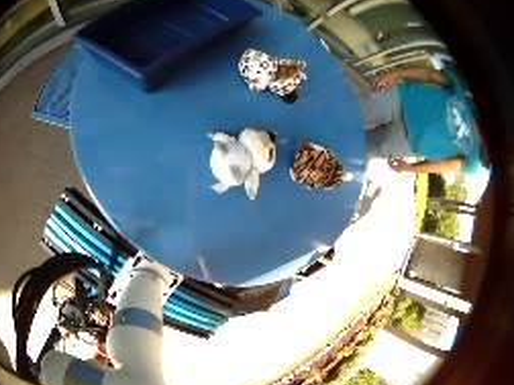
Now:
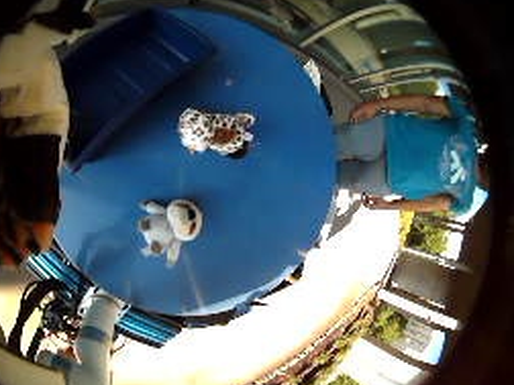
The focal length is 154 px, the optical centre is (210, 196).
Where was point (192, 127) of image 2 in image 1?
[259, 60]
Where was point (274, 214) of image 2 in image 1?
hidden
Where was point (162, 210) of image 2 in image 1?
[233, 139]
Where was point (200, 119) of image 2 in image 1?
[264, 54]
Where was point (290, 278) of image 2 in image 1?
[323, 259]
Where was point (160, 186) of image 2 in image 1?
[221, 120]
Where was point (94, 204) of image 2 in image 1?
[150, 138]
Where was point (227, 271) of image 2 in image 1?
[293, 222]
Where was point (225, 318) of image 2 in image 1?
[266, 303]
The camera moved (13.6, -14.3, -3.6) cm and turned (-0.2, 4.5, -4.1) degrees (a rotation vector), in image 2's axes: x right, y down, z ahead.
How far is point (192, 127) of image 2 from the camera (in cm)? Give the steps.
In image 1: (259, 60)
Lens distortion: too large to triangulate
Depth by eye ~ 28.5 cm
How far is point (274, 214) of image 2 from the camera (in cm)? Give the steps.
In image 1: hidden, so can't triangulate
Depth by eye ~ 46.3 cm
